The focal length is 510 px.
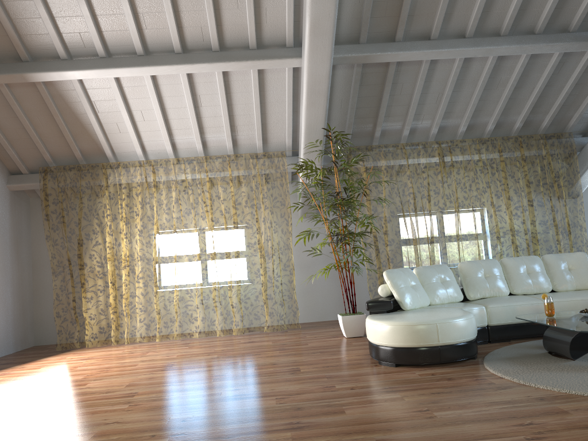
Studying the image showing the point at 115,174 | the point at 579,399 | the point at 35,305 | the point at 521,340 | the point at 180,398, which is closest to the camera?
the point at 579,399

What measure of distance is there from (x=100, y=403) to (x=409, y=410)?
88.2 inches

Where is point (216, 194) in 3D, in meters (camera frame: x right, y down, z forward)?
(-2.28, -0.77, 14.93)

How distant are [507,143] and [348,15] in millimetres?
8286

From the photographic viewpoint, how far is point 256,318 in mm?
13966

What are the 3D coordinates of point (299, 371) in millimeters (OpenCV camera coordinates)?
(46, 1277, 4315)

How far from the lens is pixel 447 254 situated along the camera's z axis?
12.3 meters

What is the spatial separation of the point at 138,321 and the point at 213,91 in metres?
8.81

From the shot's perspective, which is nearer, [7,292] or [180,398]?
[180,398]

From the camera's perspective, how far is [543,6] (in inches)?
230

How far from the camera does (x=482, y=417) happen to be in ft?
8.92

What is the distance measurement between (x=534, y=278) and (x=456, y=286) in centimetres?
85

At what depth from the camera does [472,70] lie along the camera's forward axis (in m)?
6.58

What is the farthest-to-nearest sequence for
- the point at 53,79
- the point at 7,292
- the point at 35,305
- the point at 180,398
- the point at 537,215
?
the point at 537,215
the point at 35,305
the point at 7,292
the point at 53,79
the point at 180,398

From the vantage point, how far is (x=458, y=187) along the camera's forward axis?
12621 millimetres

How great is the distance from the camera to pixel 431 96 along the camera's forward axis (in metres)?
6.91

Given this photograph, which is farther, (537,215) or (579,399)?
(537,215)

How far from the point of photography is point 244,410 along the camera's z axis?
10.6 ft

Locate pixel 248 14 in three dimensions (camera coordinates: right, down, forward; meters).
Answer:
(-0.49, -2.22, 5.50)

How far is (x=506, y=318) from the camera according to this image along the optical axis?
16.1 feet

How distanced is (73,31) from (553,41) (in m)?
5.50

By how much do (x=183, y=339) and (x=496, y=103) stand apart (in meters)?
5.50

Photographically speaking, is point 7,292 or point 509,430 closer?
point 509,430
